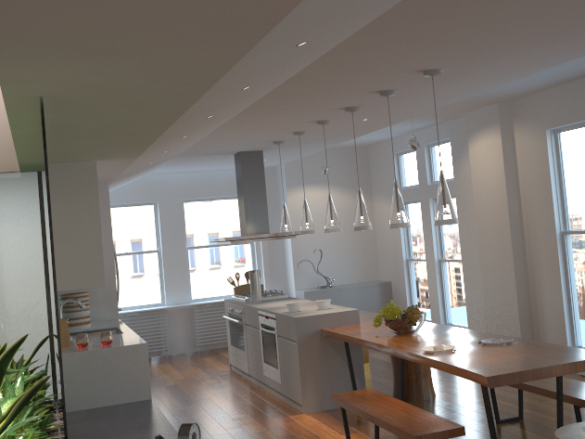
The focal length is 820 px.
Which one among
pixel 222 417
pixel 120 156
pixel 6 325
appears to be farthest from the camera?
pixel 222 417

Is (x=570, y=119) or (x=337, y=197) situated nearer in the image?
(x=570, y=119)

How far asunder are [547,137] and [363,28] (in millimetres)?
4419

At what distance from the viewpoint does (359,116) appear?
7147 millimetres

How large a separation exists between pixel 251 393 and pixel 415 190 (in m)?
3.72

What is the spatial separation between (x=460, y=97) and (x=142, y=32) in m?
4.27

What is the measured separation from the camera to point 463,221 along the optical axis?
31.2 ft

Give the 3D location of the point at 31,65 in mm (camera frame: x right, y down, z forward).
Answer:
(-938, -555, 3012)

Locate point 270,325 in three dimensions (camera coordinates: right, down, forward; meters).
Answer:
(-0.21, 1.02, 8.01)

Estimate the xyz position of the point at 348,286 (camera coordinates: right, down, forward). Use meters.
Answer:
(0.78, 0.93, 11.51)

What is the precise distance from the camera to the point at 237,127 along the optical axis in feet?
23.8

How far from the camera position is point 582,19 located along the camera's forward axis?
160 inches

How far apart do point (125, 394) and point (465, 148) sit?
189 inches

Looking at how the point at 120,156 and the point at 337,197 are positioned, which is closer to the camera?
the point at 120,156

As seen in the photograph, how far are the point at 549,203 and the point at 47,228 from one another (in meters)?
5.20

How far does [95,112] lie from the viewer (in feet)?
13.8

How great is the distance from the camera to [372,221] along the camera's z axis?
12091 millimetres

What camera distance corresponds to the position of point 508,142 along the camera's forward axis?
8.35 metres

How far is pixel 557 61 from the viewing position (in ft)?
17.1

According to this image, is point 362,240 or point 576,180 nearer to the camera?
point 576,180

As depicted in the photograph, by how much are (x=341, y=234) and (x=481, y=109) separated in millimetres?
3810

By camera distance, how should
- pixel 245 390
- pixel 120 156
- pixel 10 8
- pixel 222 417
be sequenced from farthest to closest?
pixel 245 390 > pixel 222 417 > pixel 120 156 > pixel 10 8

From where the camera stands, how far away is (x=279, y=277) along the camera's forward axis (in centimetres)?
1213
